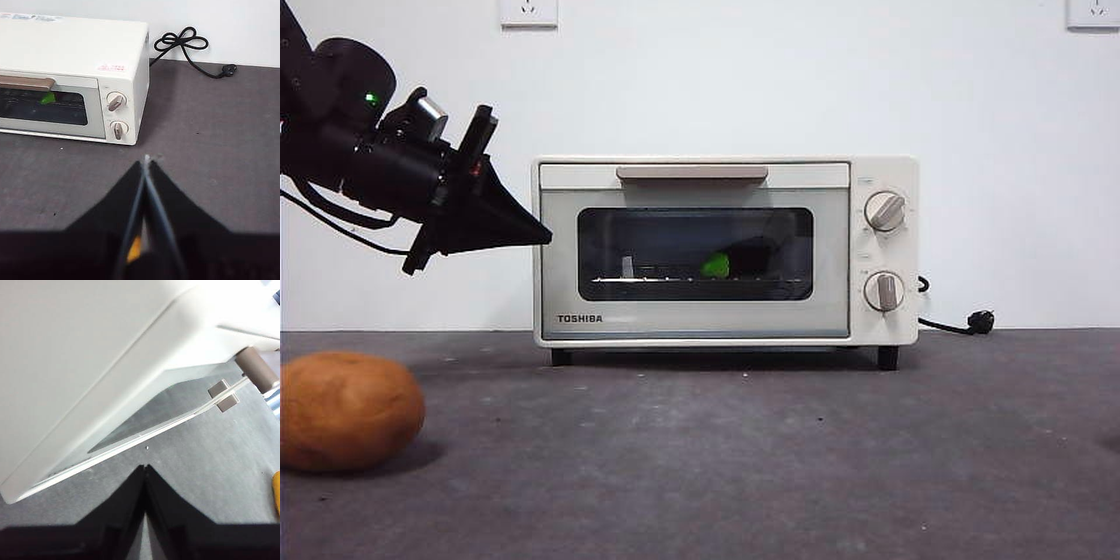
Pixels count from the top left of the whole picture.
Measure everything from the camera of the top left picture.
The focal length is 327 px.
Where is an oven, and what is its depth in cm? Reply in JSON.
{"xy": [54, 41], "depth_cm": 65.5}
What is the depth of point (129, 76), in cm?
57.2
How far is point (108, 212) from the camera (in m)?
0.087
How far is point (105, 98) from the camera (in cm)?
60.5
